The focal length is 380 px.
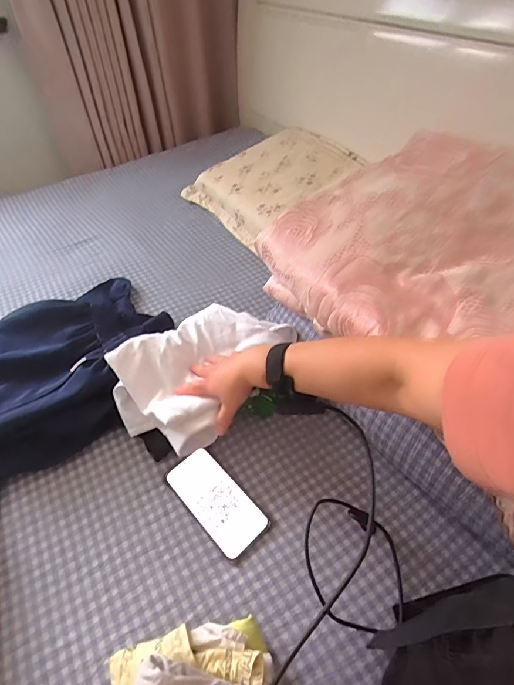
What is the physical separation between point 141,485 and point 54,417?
0.175 metres

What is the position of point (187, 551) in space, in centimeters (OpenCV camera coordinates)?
(-9.4, 28.2, 51.6)

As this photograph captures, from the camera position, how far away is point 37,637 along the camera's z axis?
18.09 inches

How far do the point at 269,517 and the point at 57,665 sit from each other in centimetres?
29.5

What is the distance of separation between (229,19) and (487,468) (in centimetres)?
164.8

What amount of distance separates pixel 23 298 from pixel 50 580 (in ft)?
2.060

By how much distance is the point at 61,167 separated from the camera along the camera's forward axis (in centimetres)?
144.1

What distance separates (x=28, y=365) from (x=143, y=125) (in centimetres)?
116.6

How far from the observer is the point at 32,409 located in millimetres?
594

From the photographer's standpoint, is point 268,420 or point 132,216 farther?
point 132,216

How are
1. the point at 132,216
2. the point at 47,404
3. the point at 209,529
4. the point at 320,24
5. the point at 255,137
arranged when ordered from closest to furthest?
1. the point at 209,529
2. the point at 47,404
3. the point at 320,24
4. the point at 132,216
5. the point at 255,137

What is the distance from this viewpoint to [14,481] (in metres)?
0.583

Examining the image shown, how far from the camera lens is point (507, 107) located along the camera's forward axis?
661 millimetres

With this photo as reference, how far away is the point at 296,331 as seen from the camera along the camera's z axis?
0.651 m

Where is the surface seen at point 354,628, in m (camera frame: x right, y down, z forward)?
(0.116, 0.338, 0.453)

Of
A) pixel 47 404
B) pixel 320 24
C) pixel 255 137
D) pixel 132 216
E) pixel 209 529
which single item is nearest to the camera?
pixel 209 529

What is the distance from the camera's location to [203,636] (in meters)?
0.417

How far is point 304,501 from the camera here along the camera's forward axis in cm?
55.3

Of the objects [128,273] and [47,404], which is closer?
[47,404]

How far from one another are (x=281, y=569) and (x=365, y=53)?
3.181 ft

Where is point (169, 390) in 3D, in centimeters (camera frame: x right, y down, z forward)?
(-13.9, 7.7, 60.8)

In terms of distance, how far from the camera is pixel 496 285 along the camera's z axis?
0.471m

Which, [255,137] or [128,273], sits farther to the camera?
[255,137]
